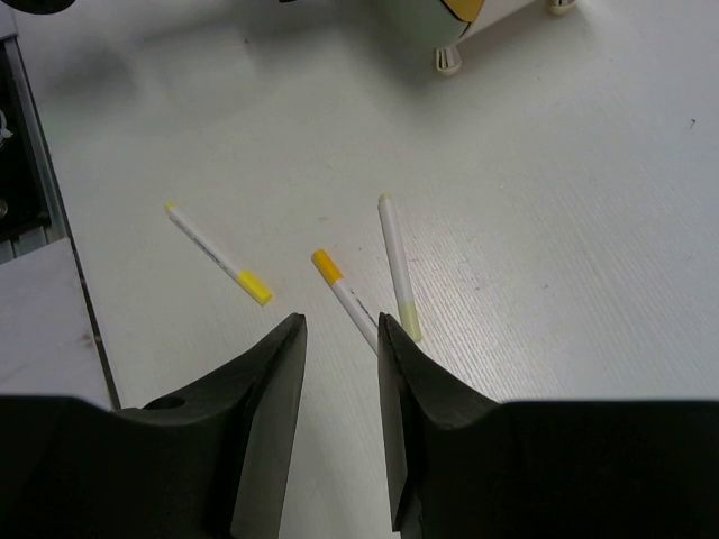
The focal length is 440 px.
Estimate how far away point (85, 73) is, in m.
0.42
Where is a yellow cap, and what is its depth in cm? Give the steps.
Position in the image: (320, 258)
Endpoints: (315, 251), (335, 280)
Apparent size = √((335 − 315)² + (280 − 251)²) = 35 px
True size ≈ 2.9 cm
Depth = focal length × true size / apparent size = 440 × 2.9 / 35 = 36.5 cm
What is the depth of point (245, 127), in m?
0.40
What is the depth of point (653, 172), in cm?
36.5
